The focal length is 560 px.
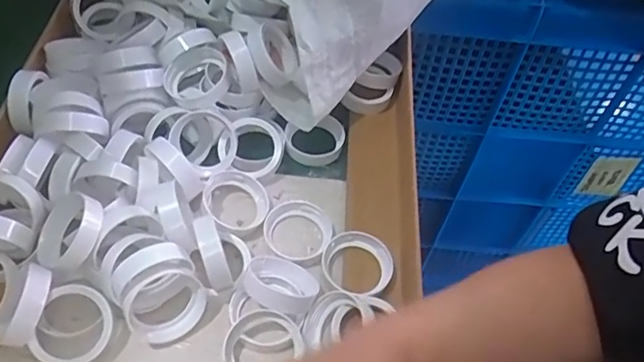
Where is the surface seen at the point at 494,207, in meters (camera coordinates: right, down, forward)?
(0.288, 0.044, 0.938)

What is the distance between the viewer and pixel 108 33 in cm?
51.3

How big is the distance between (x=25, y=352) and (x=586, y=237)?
354mm

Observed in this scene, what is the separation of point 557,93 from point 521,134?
0.083 meters

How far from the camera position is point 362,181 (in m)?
0.486

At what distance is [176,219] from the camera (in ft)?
1.263

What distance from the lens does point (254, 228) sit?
439mm

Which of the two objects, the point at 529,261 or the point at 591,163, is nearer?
the point at 529,261

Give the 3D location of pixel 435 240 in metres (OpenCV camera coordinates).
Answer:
(0.209, 0.111, 1.040)

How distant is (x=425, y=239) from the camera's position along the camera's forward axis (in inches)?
40.86

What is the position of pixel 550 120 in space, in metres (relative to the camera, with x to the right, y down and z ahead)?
(0.308, -0.082, 0.760)

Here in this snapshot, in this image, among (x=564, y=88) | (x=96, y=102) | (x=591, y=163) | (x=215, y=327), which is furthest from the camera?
(x=591, y=163)

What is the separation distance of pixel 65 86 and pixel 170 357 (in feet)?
0.796

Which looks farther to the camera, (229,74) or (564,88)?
(564,88)

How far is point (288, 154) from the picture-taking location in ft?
1.634

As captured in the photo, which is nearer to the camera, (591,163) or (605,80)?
(605,80)

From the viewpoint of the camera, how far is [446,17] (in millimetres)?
622

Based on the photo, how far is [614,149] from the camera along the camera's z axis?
2.635 ft

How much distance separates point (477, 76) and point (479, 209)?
30.1 centimetres

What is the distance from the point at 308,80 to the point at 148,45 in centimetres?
13.6

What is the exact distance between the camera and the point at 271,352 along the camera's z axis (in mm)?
399

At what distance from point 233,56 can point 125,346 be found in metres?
0.227

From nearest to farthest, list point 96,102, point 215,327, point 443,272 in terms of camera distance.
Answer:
1. point 215,327
2. point 96,102
3. point 443,272
